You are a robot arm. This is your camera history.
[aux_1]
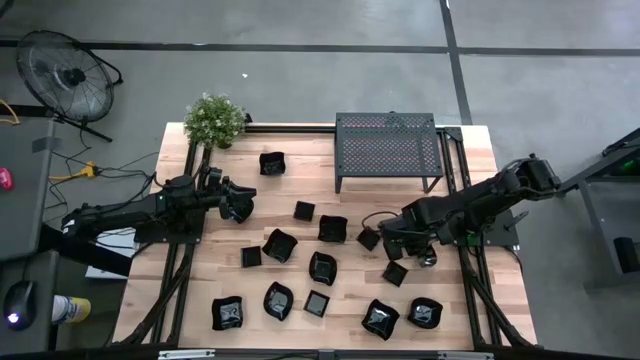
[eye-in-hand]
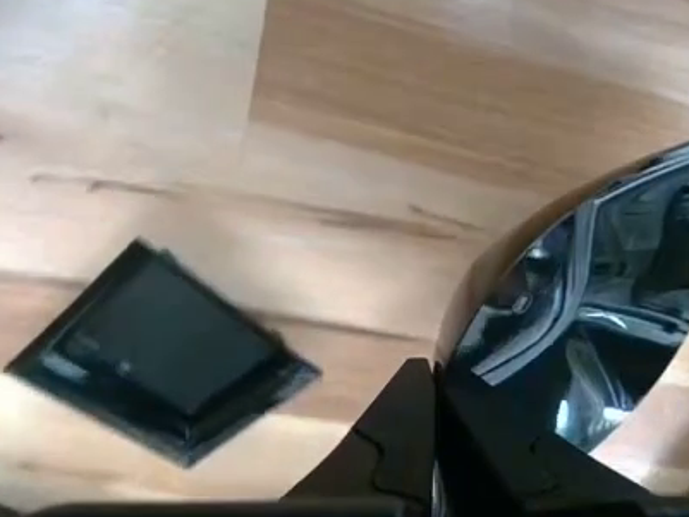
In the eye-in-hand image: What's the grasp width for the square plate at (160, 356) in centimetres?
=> 6.5 cm.
